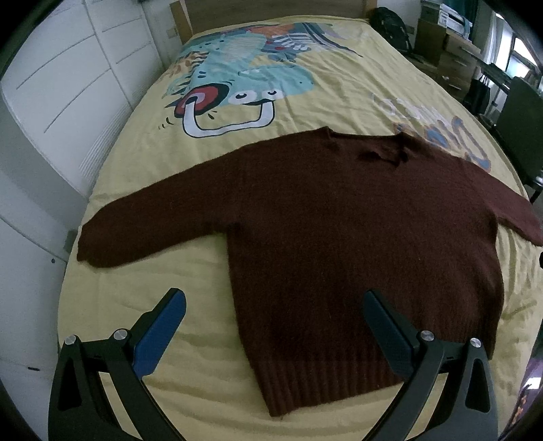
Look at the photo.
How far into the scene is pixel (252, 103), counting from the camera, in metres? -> ~0.481 metres
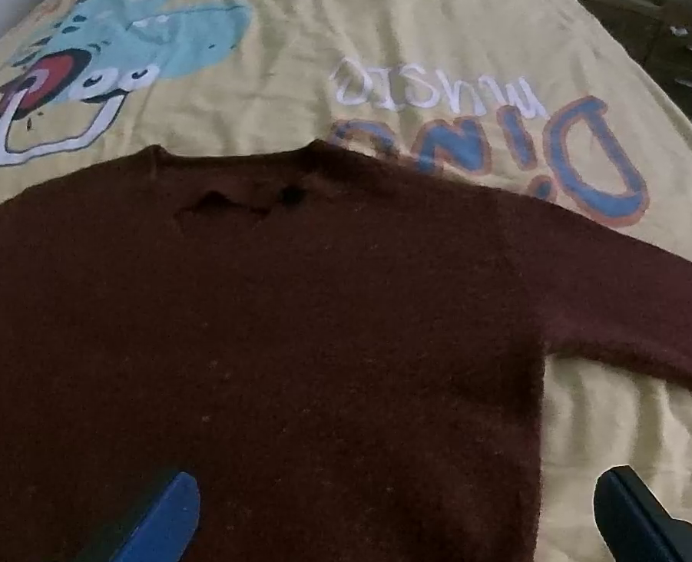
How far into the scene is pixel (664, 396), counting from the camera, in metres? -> ~0.311 metres
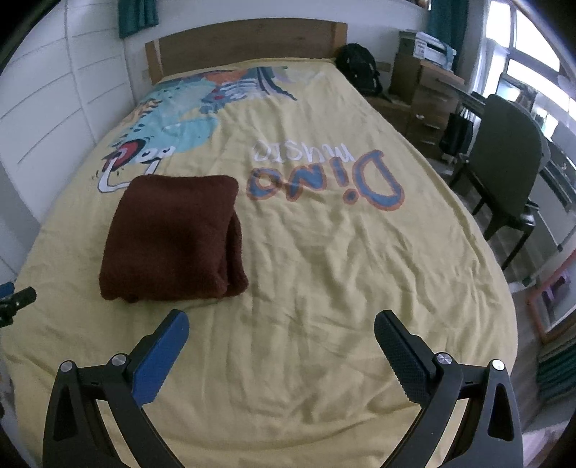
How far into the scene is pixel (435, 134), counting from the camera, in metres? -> ~1.374 metres
